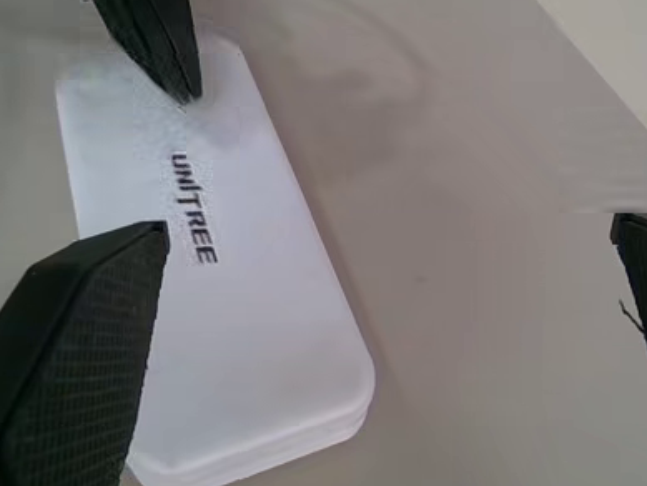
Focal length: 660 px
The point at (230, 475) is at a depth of 8.6 inches.
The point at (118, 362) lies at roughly 3.2 inches from the camera.
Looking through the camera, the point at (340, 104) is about 12.5 inches away.
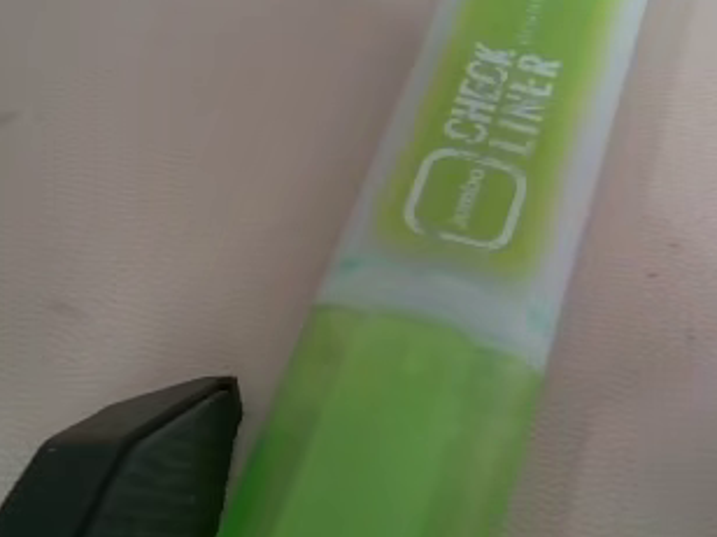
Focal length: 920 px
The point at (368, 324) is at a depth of 3.6 inches.
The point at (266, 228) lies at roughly 4.5 inches from the camera.
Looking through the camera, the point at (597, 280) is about 4.3 inches away.
